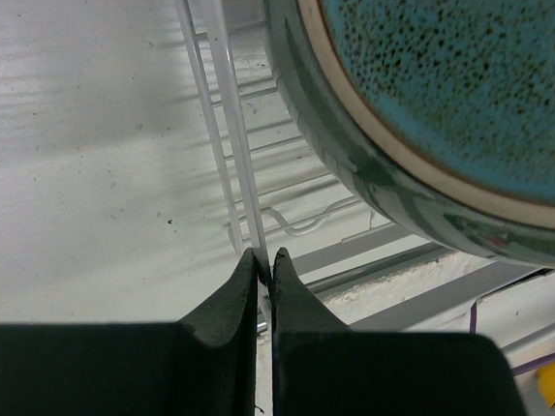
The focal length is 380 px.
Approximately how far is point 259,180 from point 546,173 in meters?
0.167

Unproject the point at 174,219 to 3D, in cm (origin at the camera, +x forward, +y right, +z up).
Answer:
(22.9, -6.2, -0.7)

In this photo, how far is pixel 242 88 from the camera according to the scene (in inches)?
7.71

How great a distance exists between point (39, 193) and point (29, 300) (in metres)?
0.077

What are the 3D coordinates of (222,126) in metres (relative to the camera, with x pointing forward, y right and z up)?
(0.205, -0.030, 0.044)

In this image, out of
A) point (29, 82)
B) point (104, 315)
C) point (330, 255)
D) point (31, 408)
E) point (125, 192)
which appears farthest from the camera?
point (330, 255)

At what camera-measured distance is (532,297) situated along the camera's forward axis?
1.670 ft

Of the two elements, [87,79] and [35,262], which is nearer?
[87,79]

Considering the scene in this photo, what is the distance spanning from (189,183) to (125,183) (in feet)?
0.112

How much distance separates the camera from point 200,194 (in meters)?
0.225

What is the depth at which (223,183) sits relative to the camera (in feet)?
0.742

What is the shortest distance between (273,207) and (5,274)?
15.8 centimetres

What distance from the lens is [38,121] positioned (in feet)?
0.566

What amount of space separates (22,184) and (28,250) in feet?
0.138

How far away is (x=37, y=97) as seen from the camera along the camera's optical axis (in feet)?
0.547

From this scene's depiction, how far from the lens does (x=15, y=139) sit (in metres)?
0.174

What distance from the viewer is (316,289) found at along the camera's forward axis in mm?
105

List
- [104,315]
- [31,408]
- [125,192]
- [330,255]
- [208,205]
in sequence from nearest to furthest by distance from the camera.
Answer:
[31,408], [125,192], [208,205], [104,315], [330,255]

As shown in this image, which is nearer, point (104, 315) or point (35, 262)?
point (35, 262)

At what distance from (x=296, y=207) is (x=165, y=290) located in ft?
0.349

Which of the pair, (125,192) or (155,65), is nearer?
(155,65)

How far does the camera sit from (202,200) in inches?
8.99

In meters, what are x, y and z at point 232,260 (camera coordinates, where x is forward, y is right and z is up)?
(0.266, -0.031, -0.037)
